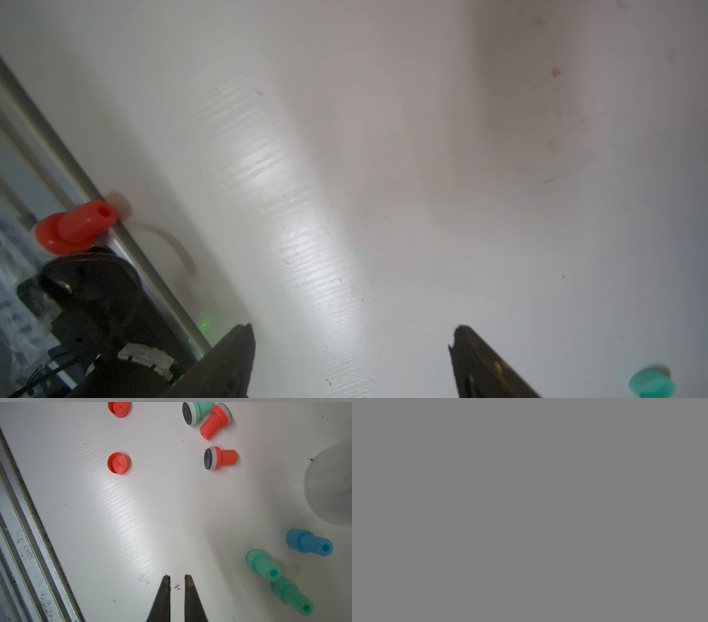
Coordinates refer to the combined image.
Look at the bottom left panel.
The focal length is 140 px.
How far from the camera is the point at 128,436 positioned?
188 mm

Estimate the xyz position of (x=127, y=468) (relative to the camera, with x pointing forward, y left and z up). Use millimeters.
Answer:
(188, 67, 56)

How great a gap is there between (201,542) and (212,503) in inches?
2.03

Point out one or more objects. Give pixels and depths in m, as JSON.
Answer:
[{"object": "loose red cap", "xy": [118, 462], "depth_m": 0.188}]

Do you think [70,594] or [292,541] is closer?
[292,541]

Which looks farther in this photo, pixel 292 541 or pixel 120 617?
pixel 120 617

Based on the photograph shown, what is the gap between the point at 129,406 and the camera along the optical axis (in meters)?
0.184

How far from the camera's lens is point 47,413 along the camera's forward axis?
0.621ft

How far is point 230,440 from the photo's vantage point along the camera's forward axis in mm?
185

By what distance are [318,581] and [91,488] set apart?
33.8 centimetres

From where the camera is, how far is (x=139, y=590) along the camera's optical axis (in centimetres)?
19.5

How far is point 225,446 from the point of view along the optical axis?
186 millimetres

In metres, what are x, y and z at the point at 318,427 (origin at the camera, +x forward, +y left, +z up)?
(0.182, -0.198, 0.110)

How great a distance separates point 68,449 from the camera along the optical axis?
0.190 m

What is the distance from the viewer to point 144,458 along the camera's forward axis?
18.8 centimetres

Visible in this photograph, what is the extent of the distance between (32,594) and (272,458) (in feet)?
1.235

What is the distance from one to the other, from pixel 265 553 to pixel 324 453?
0.151 m
